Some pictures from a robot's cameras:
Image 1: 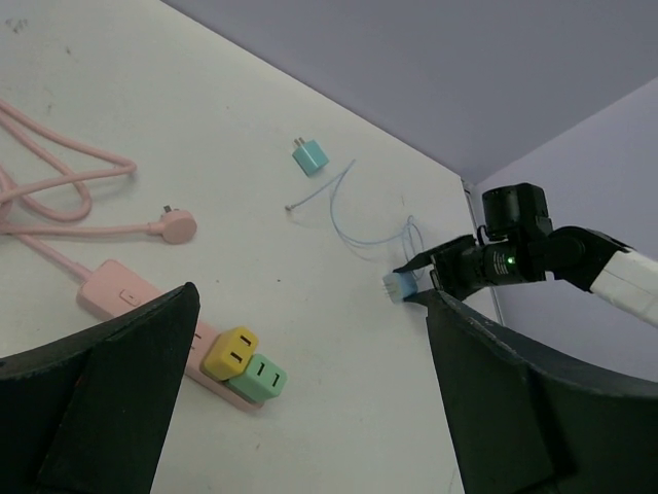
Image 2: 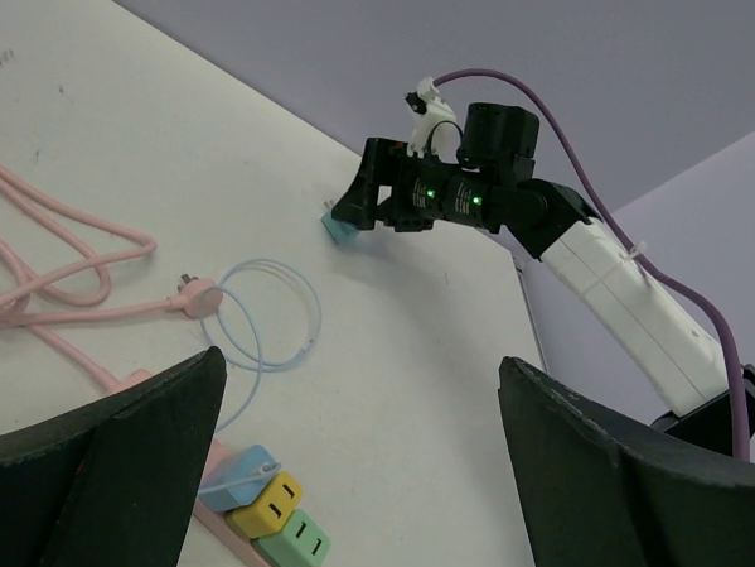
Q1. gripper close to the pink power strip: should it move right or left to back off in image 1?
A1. right

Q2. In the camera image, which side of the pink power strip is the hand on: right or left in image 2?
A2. right

